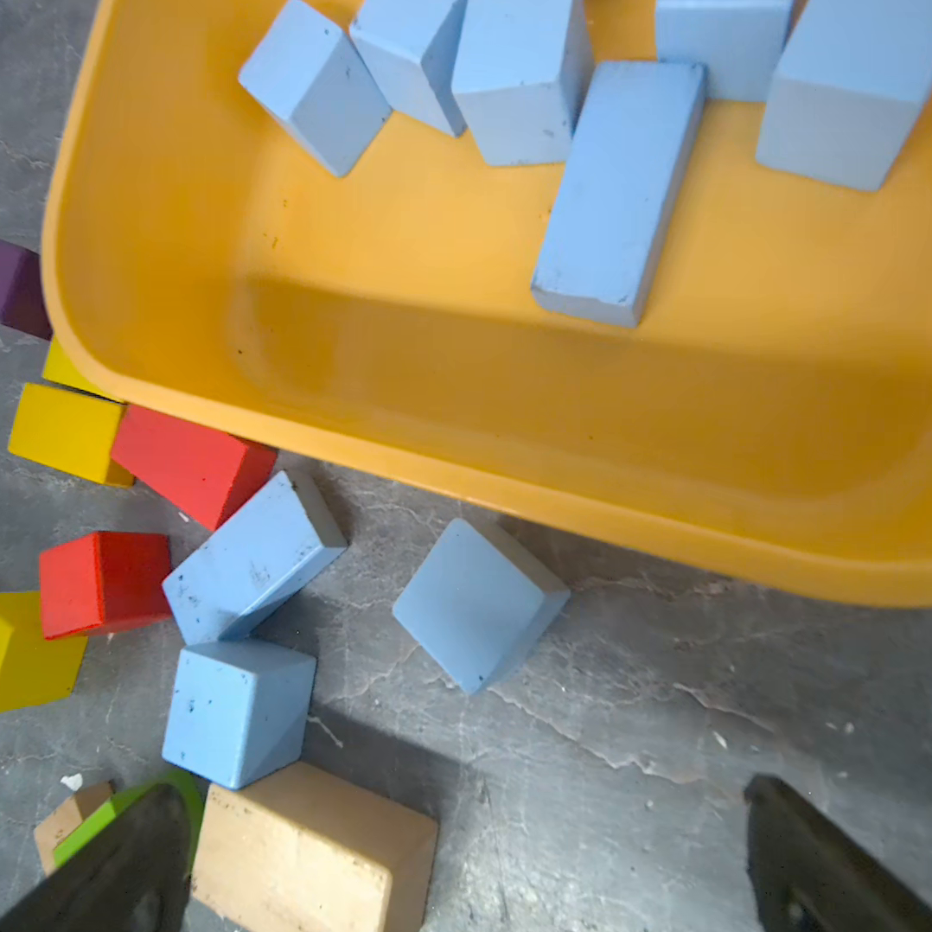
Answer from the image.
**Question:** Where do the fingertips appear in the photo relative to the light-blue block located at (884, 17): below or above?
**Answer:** Below.

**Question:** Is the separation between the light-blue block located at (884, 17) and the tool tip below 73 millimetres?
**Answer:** No.

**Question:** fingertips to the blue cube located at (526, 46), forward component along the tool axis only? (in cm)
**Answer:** Approximately 11.5 centimetres.

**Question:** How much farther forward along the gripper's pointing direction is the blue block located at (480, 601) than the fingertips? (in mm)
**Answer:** Approximately 50 millimetres.

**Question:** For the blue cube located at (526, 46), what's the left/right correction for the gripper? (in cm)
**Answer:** 1.4 centimetres to the right.

